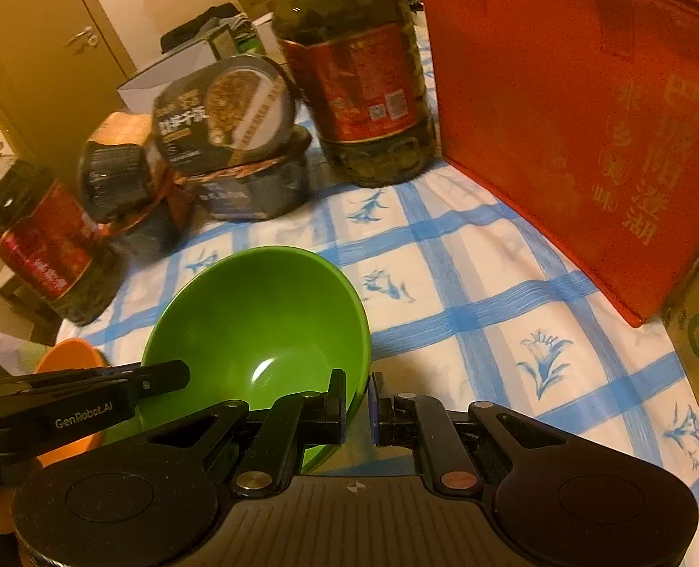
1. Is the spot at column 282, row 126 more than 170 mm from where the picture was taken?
Yep
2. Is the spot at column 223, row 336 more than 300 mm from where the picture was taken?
Nope
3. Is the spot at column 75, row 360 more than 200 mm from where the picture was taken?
Yep
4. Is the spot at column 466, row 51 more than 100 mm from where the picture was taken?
Yep
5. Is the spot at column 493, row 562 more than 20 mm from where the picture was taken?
Yep
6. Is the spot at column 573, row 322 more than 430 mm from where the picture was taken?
Nope
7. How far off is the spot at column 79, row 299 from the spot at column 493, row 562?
581 mm
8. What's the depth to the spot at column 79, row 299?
418 mm
